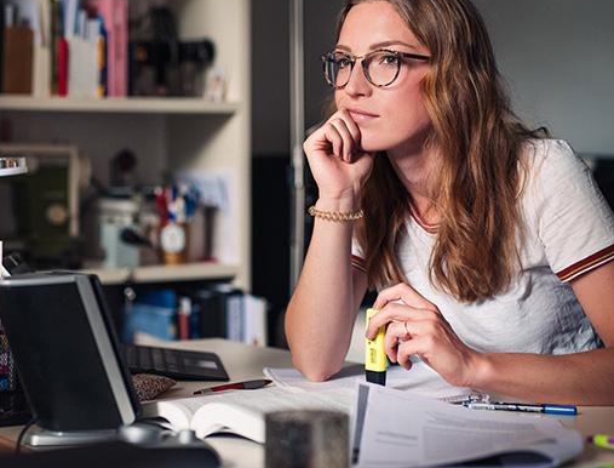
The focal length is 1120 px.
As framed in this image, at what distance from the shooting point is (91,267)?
10.4 feet

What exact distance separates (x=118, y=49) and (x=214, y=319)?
2.73 feet

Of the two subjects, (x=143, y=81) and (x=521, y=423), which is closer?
(x=521, y=423)

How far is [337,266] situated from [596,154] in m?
1.96

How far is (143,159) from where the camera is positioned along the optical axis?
3.64m

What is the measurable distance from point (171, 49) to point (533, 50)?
1.22 metres

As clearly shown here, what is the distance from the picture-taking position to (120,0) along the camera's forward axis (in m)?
3.20

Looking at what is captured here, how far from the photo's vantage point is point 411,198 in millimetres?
1948

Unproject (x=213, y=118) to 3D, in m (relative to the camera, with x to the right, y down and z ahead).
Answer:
(-0.29, -0.35, 3.41)

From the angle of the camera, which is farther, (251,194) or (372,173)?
(251,194)

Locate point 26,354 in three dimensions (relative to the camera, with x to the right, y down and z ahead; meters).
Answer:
(-0.31, 0.13, 1.23)

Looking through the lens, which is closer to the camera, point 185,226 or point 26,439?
point 26,439

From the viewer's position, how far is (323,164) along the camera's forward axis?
1842 millimetres

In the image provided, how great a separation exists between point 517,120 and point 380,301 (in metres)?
0.56

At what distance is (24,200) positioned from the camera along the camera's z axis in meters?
3.21

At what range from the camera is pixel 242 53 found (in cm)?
327

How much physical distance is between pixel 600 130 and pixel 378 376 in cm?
230

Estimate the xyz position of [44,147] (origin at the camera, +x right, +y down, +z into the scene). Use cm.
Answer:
(-75, -25, 317)

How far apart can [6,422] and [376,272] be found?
0.79 metres

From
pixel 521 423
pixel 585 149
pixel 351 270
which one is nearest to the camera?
pixel 521 423

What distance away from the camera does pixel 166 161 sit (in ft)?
12.0

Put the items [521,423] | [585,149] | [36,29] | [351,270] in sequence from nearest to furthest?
[521,423], [351,270], [36,29], [585,149]

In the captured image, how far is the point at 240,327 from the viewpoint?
10.8ft
